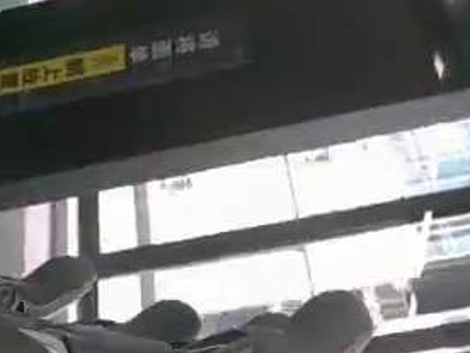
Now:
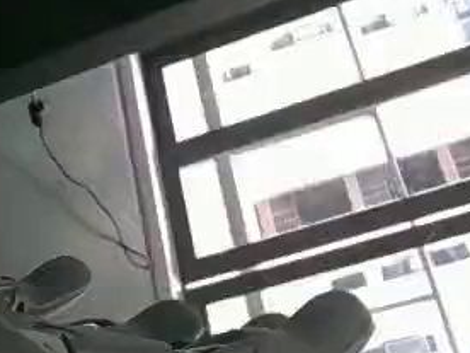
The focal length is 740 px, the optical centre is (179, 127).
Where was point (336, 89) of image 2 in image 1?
[268, 224]
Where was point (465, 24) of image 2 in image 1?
[403, 169]
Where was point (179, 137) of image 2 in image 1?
[104, 249]
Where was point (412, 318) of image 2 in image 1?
out of view
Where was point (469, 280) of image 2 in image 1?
out of view
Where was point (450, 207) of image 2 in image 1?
out of view
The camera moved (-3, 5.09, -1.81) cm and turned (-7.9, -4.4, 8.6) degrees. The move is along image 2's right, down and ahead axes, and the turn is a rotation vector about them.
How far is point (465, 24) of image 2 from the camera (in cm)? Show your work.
Match in image 1: (403, 169)
Lens distortion: small
Corrected for the turn = (403, 169) rotated by (7.9, 4.4, -8.6) degrees = (464, 27)
Parallax in y = 27 - 24 = 3 px, too small to triangulate
Depth by eye ~ 337.5 cm
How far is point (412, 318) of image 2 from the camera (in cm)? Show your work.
Match in image 1: out of view, so can't triangulate
Depth by eye ~ 300.7 cm
